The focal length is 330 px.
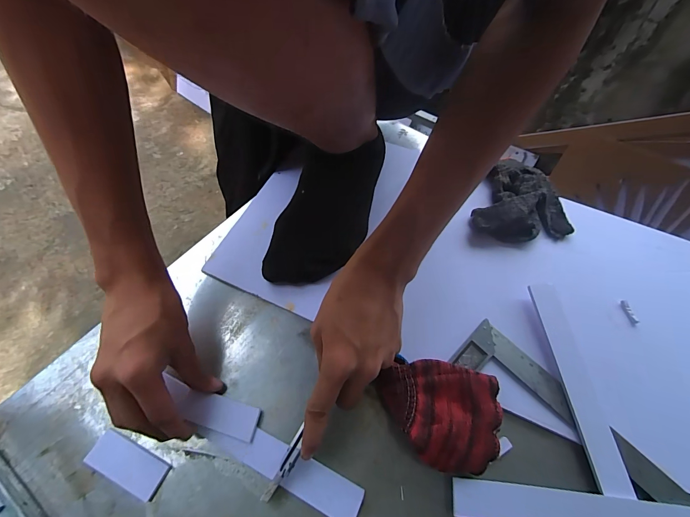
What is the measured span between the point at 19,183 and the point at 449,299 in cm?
171.9

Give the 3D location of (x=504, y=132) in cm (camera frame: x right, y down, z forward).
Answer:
(11.9, -9.4, 24.8)

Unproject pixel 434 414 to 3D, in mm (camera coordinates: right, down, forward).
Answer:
(76, 132, 281)

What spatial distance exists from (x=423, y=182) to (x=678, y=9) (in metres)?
0.822

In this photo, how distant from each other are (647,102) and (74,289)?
1701 millimetres

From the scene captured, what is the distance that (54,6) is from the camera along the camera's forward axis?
21.3 centimetres

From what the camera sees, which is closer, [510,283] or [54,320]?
[510,283]

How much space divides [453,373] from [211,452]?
22.6cm

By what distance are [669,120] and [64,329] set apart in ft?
5.805

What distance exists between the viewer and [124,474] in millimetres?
280

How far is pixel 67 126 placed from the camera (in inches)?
9.14

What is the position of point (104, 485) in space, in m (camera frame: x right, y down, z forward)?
(-0.200, 0.189, 0.277)

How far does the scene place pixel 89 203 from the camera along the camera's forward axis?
24.6cm

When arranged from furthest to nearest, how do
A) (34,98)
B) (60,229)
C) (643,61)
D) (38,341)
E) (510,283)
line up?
(60,229)
(38,341)
(643,61)
(510,283)
(34,98)

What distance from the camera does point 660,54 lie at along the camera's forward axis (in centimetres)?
69.1

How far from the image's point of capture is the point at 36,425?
0.976 ft

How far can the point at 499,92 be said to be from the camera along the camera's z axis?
24.5 centimetres

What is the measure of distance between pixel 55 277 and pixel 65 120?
1.204 metres

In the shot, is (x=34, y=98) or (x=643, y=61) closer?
(x=34, y=98)

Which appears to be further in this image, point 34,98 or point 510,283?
point 510,283

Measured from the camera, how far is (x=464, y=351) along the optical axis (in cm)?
33.1

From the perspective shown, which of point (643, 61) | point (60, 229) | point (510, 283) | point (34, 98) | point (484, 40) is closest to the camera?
point (34, 98)

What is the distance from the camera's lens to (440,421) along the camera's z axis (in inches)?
10.91
